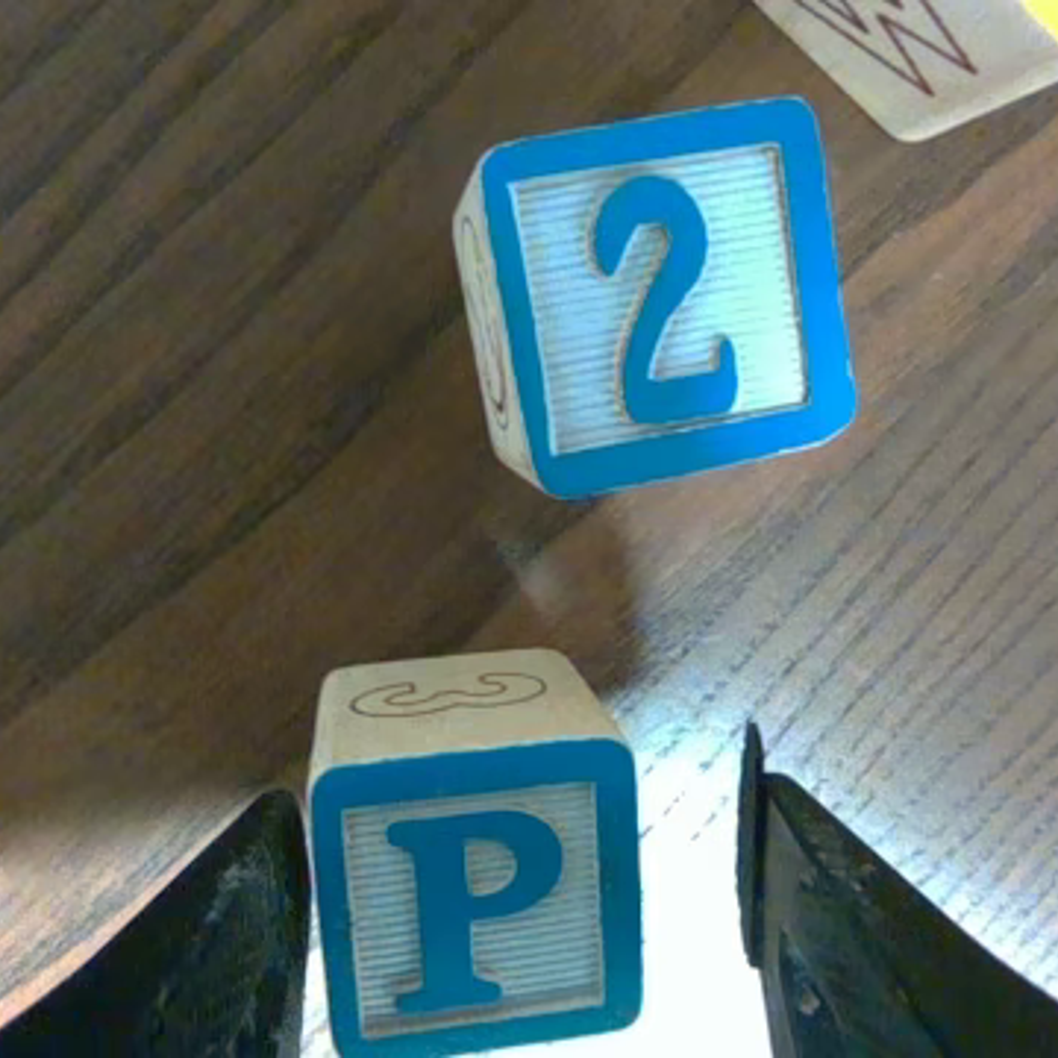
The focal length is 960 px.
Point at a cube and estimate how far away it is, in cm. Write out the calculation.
Pixel: (648, 263)
Endpoints: (626, 122), (685, 475)
Span in the image = sqrt((685 - 626)**2 + (475 - 122)**2) = 358 px
Real span ~ 3.0 cm
Distance from the camera = focal length * real span / span in the image = 960 * 3.0 / 358 = 8.0 cm
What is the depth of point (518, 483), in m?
0.111
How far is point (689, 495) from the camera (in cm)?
11.4
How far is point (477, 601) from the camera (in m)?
0.112
